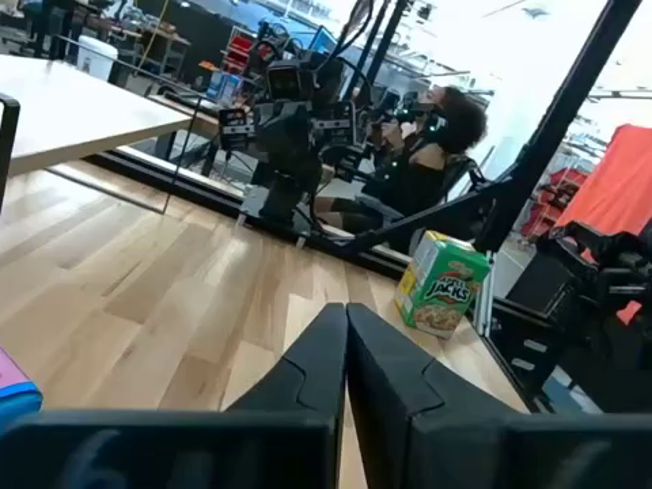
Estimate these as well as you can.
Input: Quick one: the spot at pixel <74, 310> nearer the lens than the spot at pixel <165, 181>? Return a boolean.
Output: true
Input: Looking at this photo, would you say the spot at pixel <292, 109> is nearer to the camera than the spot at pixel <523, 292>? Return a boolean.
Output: true
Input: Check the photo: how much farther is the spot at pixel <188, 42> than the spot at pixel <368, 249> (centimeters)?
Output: 353 cm
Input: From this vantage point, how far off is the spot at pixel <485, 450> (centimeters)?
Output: 4 cm
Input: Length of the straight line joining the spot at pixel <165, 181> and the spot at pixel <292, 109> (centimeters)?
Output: 29 cm
